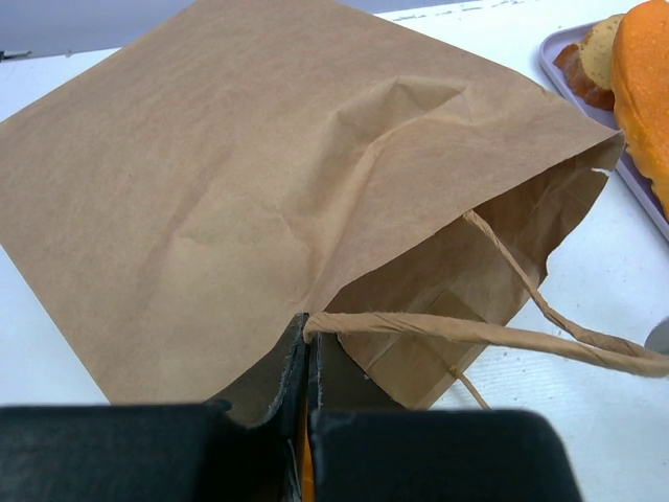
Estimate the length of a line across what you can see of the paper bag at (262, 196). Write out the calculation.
True size ≈ 29.3 cm
Edge pixels: (30, 287), (542, 88)
Apparent size = √((542 − 30)² + (287 − 88)²) = 549 px
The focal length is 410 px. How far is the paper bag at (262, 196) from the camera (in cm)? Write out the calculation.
Depth = focal length × true size / apparent size = 410 × 29.3 / 549 = 21.9 cm
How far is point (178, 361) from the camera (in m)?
0.194
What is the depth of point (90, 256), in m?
0.221
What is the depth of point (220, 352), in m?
0.193
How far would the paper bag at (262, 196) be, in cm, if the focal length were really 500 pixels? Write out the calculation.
Depth = focal length × true size / apparent size = 500 × 29.3 / 549 = 26.7 cm
